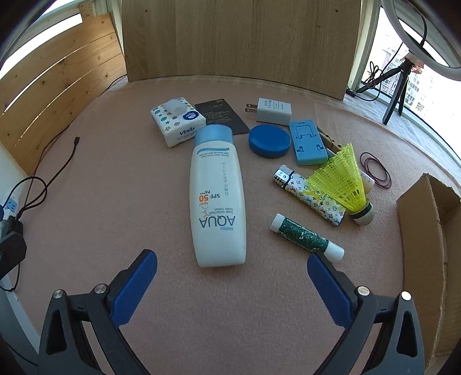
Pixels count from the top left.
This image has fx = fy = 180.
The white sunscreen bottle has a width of 45 millimetres.
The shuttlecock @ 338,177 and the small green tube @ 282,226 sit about 74 millimetres from each other.
